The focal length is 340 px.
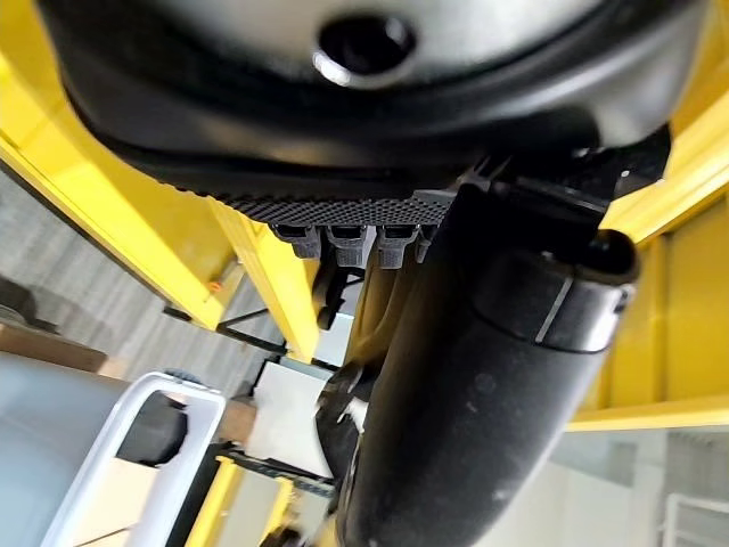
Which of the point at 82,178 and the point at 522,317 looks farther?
the point at 82,178

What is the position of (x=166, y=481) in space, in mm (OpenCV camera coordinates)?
(-524, 464, 834)

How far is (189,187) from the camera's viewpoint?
0.234 ft

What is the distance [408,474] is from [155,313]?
1451 mm

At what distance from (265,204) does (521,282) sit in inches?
2.38

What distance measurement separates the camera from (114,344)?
1114 mm

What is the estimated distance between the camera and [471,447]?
77 mm

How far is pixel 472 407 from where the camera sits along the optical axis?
0.241 feet

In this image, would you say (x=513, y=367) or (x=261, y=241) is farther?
(x=261, y=241)

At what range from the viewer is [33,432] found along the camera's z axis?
534 mm

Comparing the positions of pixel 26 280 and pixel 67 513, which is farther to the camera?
pixel 26 280

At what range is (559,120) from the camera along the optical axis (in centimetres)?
5.2

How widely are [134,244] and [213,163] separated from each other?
94.5 centimetres

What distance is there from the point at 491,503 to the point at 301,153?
8.7 cm

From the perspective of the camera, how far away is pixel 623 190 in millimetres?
61

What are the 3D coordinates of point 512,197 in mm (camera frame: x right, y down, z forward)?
(22, -16, 60)

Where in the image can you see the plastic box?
[136, 433]

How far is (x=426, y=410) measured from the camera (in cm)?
7.8
